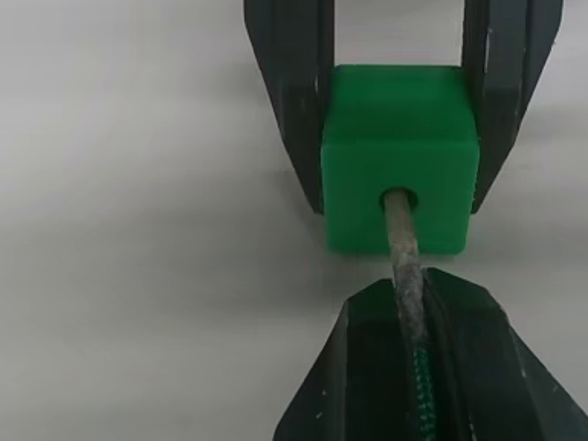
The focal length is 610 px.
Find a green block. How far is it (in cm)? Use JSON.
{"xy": [402, 119], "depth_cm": 10.8}
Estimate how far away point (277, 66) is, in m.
0.111
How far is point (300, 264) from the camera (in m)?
0.123
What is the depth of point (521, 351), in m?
0.073
